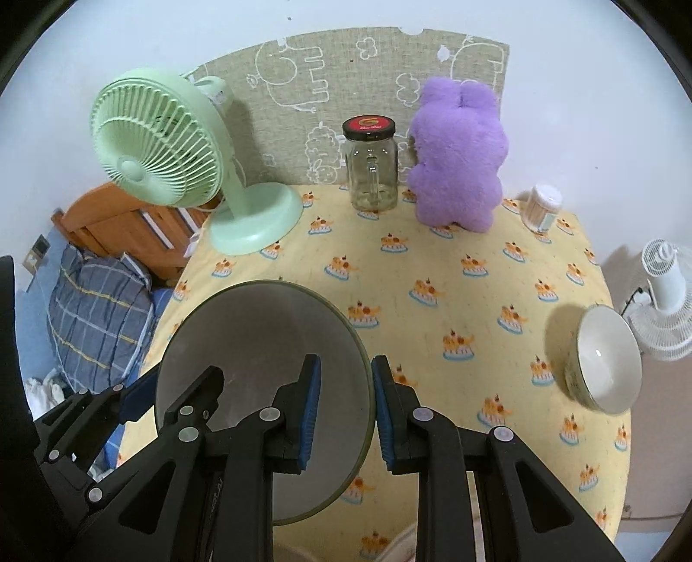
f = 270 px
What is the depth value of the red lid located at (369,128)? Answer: 29.2cm
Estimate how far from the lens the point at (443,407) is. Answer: 24.3cm
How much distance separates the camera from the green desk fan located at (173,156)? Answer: 19.7cm
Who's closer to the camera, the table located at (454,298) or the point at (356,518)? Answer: the point at (356,518)
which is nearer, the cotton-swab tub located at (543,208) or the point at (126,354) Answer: the cotton-swab tub located at (543,208)
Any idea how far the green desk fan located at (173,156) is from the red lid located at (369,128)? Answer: 23.5cm
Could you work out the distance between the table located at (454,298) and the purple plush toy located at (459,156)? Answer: 18.2cm
